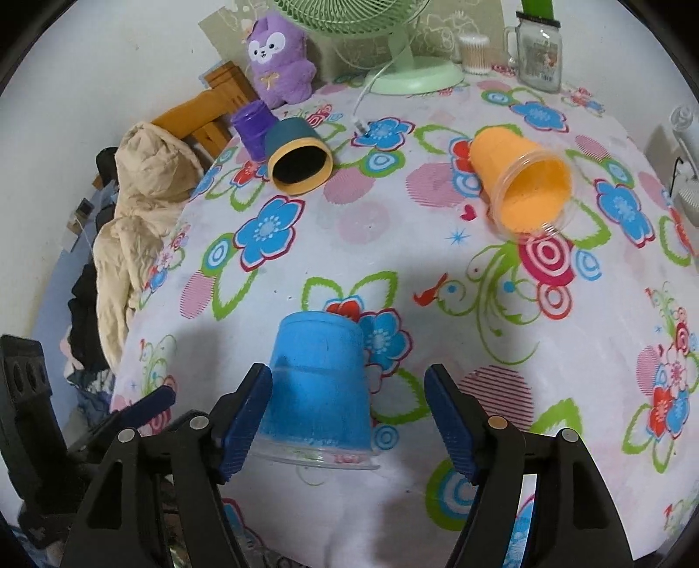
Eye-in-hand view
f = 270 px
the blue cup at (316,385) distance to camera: 119 mm
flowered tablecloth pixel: (393,261)
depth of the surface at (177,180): 570 mm
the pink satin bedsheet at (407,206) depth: No pink satin bedsheet in this image
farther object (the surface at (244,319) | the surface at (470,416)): The surface at (244,319)
